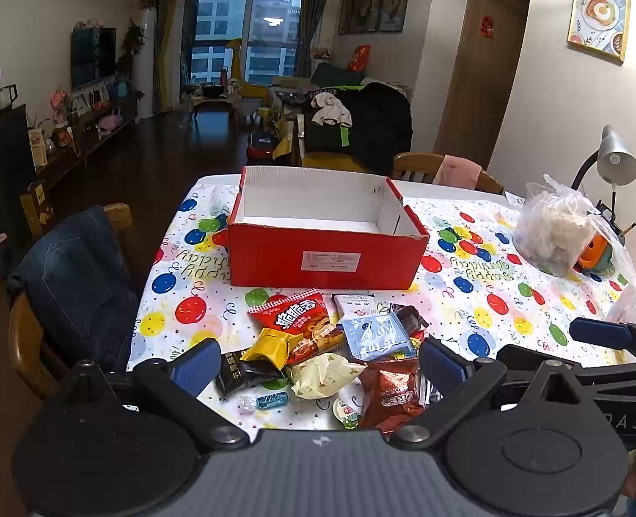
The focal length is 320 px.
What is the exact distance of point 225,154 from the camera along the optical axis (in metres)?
2.864

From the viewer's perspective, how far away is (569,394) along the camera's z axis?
64mm

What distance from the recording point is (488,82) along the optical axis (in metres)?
2.109

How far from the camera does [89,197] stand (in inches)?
78.69

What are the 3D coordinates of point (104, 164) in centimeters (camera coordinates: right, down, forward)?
(-209.4, -93.0, 250.0)

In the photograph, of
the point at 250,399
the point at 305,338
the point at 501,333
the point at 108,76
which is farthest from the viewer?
the point at 108,76

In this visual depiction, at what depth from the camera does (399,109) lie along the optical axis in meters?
2.063

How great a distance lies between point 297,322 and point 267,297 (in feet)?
0.271

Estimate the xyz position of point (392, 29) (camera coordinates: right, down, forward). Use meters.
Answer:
(0.667, -2.067, 2.242)

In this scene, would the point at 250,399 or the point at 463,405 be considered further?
the point at 250,399

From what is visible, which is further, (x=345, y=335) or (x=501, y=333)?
(x=501, y=333)

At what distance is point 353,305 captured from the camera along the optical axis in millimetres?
436

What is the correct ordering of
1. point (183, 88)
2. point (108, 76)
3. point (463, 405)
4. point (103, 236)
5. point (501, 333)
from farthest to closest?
point (183, 88), point (108, 76), point (103, 236), point (501, 333), point (463, 405)

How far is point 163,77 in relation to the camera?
381.8 centimetres

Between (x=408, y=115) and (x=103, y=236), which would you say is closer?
(x=103, y=236)

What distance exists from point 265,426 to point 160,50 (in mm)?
5155

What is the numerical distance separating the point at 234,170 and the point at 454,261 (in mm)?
2351

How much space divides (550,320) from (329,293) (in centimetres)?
42.8

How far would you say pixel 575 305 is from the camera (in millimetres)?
517

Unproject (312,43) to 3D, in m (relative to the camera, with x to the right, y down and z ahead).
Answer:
(-0.083, -3.306, 4.059)

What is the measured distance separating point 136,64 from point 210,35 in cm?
127.7

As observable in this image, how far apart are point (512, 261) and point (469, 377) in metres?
0.658

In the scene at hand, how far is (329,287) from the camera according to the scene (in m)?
0.477
